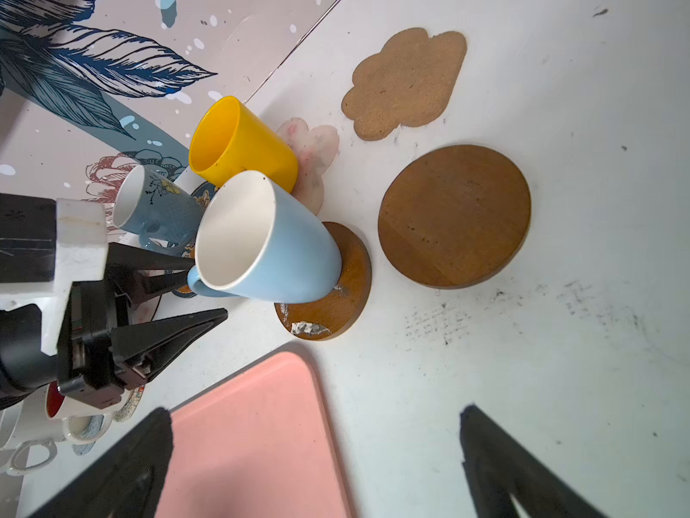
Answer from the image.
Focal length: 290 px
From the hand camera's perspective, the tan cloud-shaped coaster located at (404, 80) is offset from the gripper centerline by 105 millimetres up.
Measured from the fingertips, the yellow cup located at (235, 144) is 238 millimetres away.
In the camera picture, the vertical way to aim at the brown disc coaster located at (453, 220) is up.
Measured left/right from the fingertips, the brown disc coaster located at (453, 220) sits 103 millimetres right.
